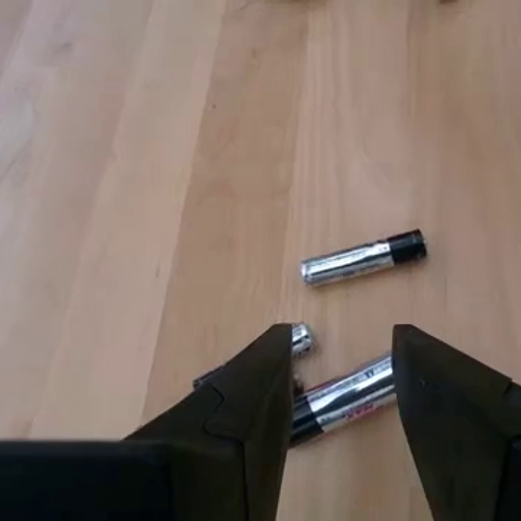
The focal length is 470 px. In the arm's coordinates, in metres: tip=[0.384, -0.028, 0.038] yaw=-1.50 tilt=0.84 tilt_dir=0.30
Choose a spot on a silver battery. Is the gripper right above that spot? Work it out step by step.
Silver battery: at (345, 397)
Spot straight below the gripper: (372, 381)
Offset right in the picture ≈ -0.008 m
Offset up in the picture ≈ -0.004 m
Picture right, in the arm's axes = (cos(yaw), sin(yaw)) = (cos(-1.50), sin(-1.50)) = (0.071, -0.997)
Picture up, in the arm's axes = (-sin(yaw), cos(yaw)) = (0.997, 0.071)
Move = offset right × picture right + offset up × picture up = -0.008 × (0.071, -0.997) + (-0.004) × (0.997, 0.071) = (-0.005, 0.008) m
New position = tip + move = (0.384, -0.028) + (-0.005, 0.008) = (0.379, -0.020) m
Length of the move = √((-0.005)² + 0.008²) = 0.009 m
Lined up (within 0.02 m)? 0.009 < 0.02, so yes
